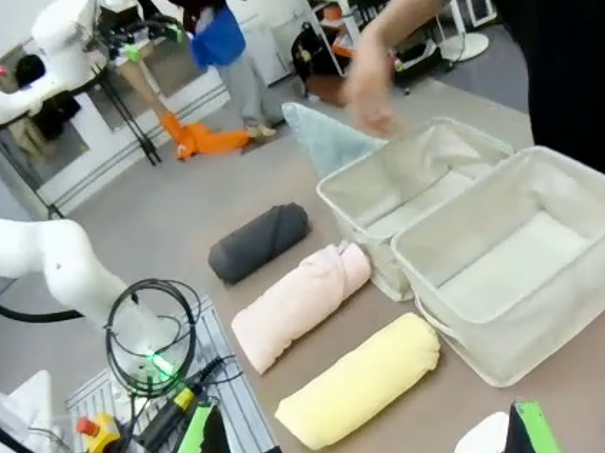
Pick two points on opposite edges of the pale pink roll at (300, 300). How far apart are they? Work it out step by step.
Actual size ~ 8.9 cm
Endpoints: (282, 279), (319, 322)
Size in pixels = sqrt((319 - 282)**2 + (322 - 279)**2) = 57 px
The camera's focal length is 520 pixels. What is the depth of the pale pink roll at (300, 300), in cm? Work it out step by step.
Distance from the camera = focal length * actual size / size in pixels = 520 * 8.9 / 57 = 81.2 cm
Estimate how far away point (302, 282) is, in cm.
79.7
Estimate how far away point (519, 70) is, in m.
3.009
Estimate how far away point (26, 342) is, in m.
2.927
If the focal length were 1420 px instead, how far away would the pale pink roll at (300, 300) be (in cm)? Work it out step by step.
Distance from the camera = focal length * actual size / size in pixels = 1420 * 8.9 / 57 = 221.7 cm
